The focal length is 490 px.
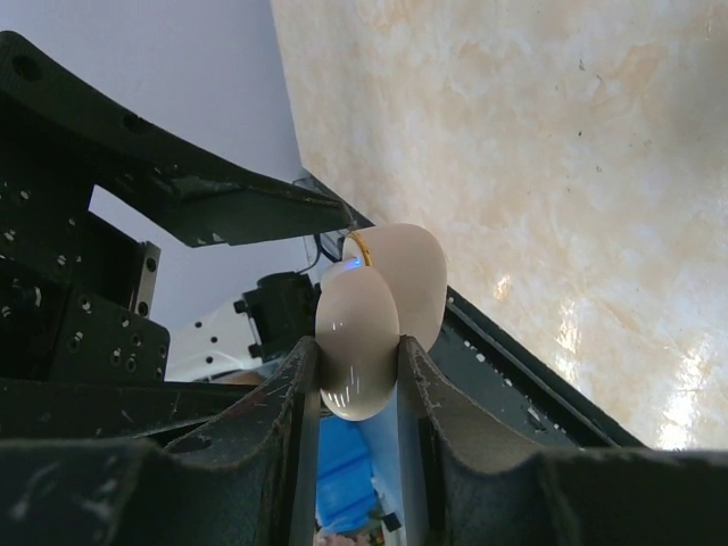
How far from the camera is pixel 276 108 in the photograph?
2.418 feet

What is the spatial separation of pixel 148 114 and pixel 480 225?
1.769 feet

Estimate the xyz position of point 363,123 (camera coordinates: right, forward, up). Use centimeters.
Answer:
(0.0, 46.5, 14.1)

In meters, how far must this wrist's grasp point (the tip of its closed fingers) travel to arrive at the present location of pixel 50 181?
0.113

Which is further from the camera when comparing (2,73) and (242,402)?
(2,73)

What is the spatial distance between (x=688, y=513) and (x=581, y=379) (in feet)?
0.894

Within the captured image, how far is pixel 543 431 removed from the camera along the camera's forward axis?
0.332m

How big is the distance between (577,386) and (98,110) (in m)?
0.272

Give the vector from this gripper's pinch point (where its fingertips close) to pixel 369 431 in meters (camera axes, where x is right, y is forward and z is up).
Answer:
(0.009, 0.668, -0.243)

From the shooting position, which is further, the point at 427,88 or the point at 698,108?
the point at 427,88

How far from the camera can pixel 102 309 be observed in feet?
0.565

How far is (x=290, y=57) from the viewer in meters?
0.614

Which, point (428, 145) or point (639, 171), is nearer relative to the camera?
point (639, 171)

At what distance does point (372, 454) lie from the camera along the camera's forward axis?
2.765 ft

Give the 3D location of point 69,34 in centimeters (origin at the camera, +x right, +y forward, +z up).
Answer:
(-35.8, 60.4, 29.1)

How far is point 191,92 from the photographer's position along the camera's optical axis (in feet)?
2.240

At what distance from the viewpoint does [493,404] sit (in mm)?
388

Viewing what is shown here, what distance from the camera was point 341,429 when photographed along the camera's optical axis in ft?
2.852

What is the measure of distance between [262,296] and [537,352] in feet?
0.924

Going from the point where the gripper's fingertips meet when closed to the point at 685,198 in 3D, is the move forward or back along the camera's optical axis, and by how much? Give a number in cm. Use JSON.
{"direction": "forward", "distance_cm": 3.8}

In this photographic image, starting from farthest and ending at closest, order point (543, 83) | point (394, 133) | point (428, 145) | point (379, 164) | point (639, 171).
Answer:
point (379, 164)
point (394, 133)
point (428, 145)
point (543, 83)
point (639, 171)

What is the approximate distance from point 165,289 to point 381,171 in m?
0.483

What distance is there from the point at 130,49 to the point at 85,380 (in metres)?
0.608

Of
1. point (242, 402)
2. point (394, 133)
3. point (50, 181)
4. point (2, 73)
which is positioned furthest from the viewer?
point (394, 133)

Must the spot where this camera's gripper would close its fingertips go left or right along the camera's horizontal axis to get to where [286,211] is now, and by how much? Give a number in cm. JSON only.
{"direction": "left", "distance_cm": 2.9}

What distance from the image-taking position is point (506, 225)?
0.301 meters

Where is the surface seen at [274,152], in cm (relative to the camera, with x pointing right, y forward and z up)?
(-13.7, 76.4, 18.5)
